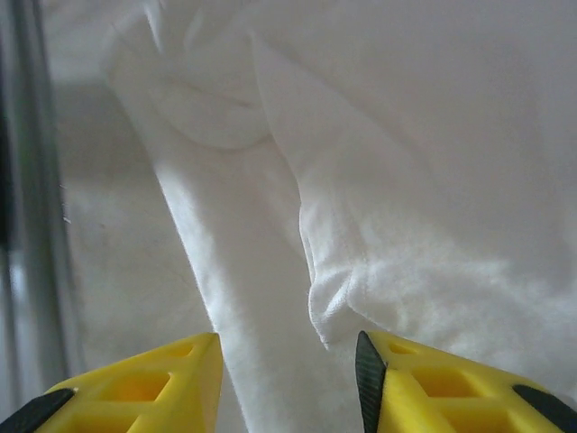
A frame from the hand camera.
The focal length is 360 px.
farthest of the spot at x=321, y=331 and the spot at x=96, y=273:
the spot at x=96, y=273
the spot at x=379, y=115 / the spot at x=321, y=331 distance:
9.9 cm
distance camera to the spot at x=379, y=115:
16.1 cm
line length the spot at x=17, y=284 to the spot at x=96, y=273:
5.6 cm
